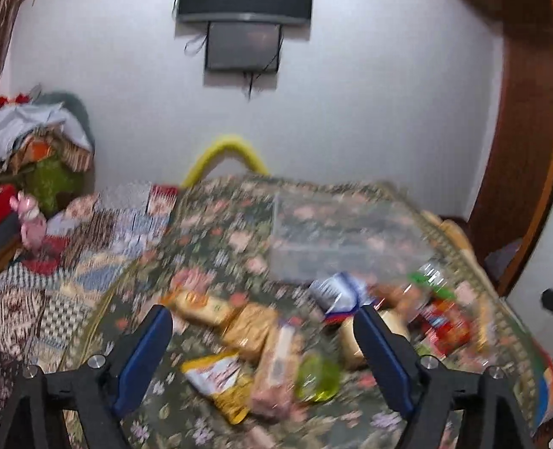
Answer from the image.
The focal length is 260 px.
[request] Locate a yellow packet and estimate the distance from the camera (centimeters).
[reply] (220, 381), 22.4 cm
[request] Can you see the floral cloth? Write 1 for yes and 0 for no.
[reply] 1
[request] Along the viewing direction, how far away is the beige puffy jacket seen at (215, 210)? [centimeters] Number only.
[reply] not in frame
[request] What depth would a depth sensor at the camera report for the long biscuit pack seen at (276, 363)? [centimeters] Number only.
[reply] 23.9
